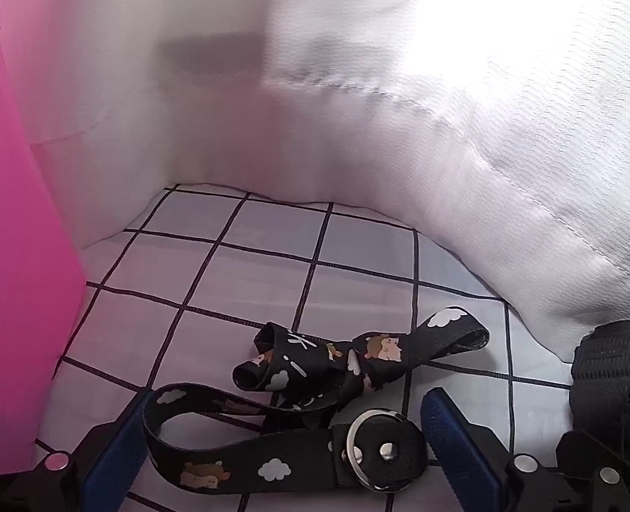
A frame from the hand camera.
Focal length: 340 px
Question: The checked tabletop at (269, 269) is less than 68 millimetres from camera, true? Answer in JSON.
Answer: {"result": false}

Question: Work out whether pixel (387, 101) or pixel (42, 433) is the more distant one. Answer in JSON.
Answer: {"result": "pixel (387, 101)"}

Question: how far apart the patterned strap at (292, 443) and the checked tabletop at (269, 269)
Measure in mm. Answer in JSON.
Answer: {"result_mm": 80}

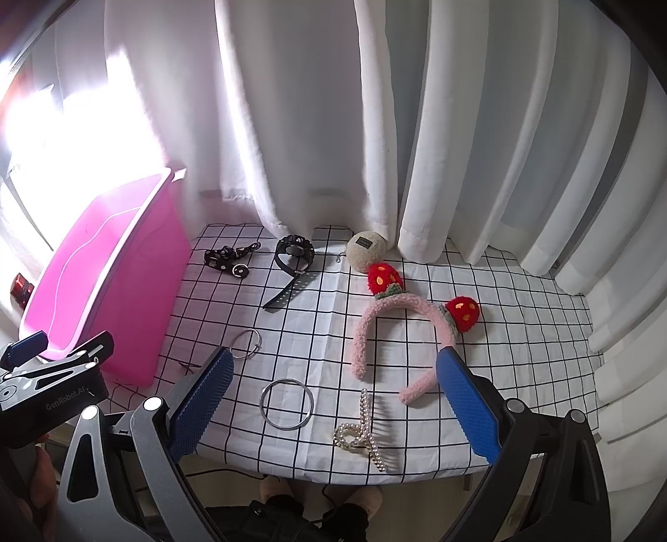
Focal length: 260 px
Question: Pixel (486, 181) is less than 190 millimetres from camera, true? Answer in JSON.
Answer: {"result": false}

Question: Work out whether pixel (325, 410) or the tabletop at (521, 333) is the more distant one. Answer in JSON.
Answer: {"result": "tabletop at (521, 333)"}

Question: how far apart pixel (486, 181) and the tabletop at (521, 333)
Measure in mm. Answer in JSON.
Answer: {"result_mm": 264}

